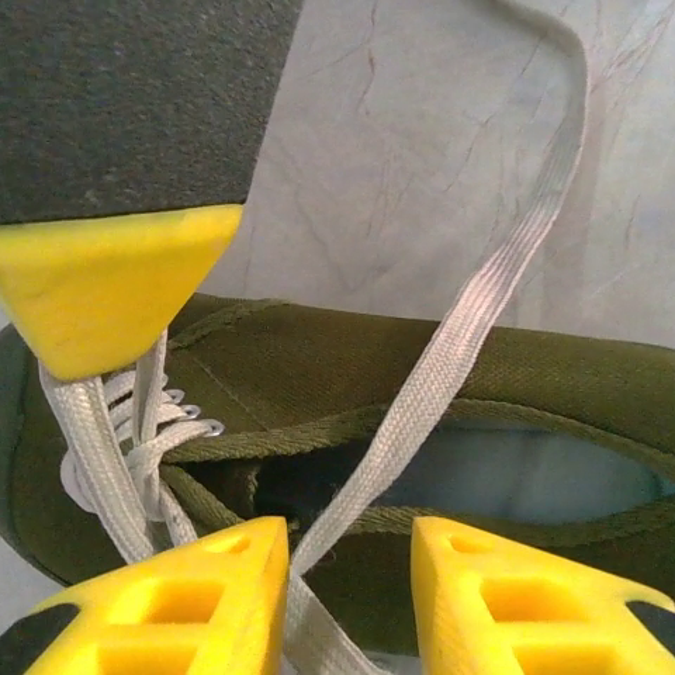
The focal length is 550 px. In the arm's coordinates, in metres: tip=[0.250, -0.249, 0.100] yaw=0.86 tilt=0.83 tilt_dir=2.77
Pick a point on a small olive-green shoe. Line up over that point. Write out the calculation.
Small olive-green shoe: pixel (643, 463)
Where the gripper would land: (398, 540)
Gap right in the image ≈ 0.051 m
Gap up in the image ≈ 0.015 m
Image right, in the arm's axes = (cos(yaw), sin(yaw)) = (cos(0.86), sin(0.86)) = (0.652, 0.758)
Image up, in the arm's axes = (-sin(yaw), cos(yaw)) = (-0.758, 0.652)
Move = gap right * image right + gap up * image up = 0.051 * (0.652, 0.758) + 0.015 * (-0.758, 0.652) = (0.022, 0.048) m
Goal = tip + move = (0.250, -0.249) + (0.022, 0.048) = (0.272, -0.201) m
Distance to move = sqrt(0.022^2 + 0.048^2) = 0.053 m
Lined up already (within 0.02 m)? 0.053 >= 0.02, so no
